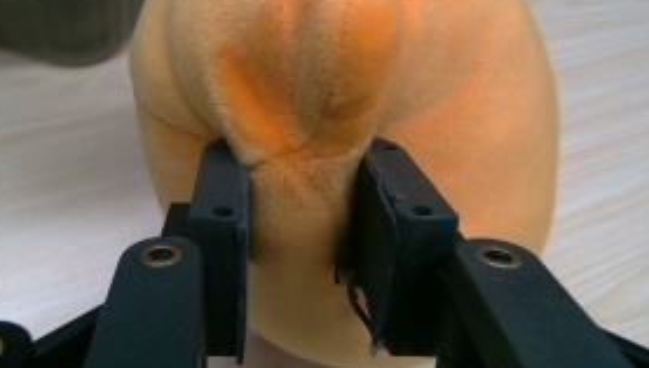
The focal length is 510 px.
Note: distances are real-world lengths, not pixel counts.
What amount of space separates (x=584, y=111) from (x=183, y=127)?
0.845ft

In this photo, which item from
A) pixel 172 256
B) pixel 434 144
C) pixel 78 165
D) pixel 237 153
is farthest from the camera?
pixel 78 165

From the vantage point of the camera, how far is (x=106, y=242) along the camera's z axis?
0.608 feet

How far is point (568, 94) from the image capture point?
0.988ft

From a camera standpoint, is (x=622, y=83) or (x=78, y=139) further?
(x=622, y=83)

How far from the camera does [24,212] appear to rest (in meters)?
0.185

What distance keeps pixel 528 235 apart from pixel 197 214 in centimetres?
9.0

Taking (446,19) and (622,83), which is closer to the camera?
(446,19)

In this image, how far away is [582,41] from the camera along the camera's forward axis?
1.130 ft

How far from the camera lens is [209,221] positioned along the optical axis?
0.248 feet

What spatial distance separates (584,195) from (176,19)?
220mm

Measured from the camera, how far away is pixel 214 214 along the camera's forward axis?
0.252ft

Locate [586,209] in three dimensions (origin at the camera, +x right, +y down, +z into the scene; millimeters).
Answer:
(116, 11, 245)

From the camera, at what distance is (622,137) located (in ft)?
0.935

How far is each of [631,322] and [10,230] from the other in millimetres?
237

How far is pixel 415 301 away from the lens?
8.2 cm

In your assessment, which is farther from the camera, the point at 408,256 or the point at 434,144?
the point at 434,144

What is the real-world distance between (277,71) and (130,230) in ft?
0.425

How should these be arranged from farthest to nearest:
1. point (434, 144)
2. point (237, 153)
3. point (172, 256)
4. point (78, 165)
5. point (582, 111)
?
point (582, 111), point (78, 165), point (434, 144), point (237, 153), point (172, 256)

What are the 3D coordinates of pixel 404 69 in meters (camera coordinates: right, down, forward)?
(0.014, -0.021, 0.095)

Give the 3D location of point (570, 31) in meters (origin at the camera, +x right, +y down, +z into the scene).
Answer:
(0.159, -0.100, 0.349)

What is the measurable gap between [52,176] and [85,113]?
0.039 m

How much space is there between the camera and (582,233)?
9.28 inches
